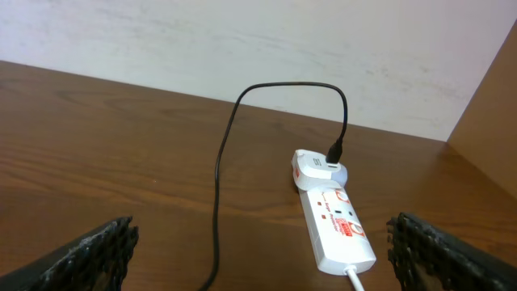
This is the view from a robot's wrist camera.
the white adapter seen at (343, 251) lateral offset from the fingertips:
Right: 9.1 centimetres
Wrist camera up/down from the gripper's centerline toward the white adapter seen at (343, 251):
Down
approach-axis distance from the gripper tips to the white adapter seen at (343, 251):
13.0 centimetres
